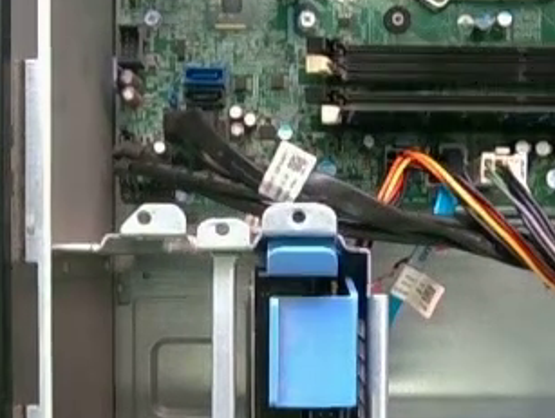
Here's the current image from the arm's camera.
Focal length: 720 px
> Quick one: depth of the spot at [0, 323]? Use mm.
About 153 mm.
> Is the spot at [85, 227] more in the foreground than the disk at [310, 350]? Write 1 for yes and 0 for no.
0
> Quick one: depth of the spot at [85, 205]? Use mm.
266 mm, roughly.
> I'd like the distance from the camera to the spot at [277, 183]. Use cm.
24.5 cm.
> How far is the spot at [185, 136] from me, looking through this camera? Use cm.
It's roughly 26.6 cm from the lens.
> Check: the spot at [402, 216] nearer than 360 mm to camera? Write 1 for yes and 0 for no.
1
